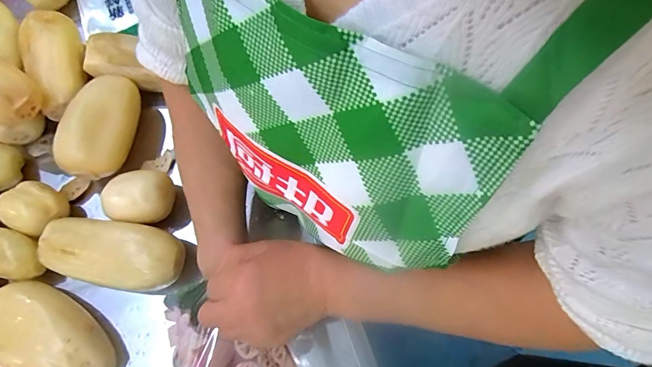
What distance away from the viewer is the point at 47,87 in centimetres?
51.5

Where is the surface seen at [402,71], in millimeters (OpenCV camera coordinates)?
(32, -47, 169)

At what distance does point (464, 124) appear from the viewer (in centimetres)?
17.3

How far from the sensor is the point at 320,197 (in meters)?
0.258

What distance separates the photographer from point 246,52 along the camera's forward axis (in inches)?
8.10

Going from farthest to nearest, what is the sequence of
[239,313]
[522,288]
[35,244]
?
[35,244] > [239,313] > [522,288]

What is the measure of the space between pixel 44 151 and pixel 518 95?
0.621 m

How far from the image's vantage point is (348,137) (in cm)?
21.1

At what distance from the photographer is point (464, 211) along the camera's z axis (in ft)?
0.656

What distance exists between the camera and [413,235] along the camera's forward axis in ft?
0.755

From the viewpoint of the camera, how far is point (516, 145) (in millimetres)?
162

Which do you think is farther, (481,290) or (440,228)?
(481,290)

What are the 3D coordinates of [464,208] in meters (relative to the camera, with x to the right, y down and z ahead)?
(0.069, 0.013, 0.199)

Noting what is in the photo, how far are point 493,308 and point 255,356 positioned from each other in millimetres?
214

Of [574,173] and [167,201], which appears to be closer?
[574,173]

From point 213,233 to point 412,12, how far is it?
309 mm

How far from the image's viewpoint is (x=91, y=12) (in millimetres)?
638

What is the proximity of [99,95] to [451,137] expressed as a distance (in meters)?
0.490

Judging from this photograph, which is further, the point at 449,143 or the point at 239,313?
the point at 239,313

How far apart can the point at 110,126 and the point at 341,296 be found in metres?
0.378

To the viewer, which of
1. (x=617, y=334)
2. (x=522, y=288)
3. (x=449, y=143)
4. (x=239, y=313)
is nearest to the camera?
(x=449, y=143)

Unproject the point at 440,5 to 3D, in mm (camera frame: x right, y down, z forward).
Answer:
(45, -70, 156)

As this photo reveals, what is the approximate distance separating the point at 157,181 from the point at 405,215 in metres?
0.367
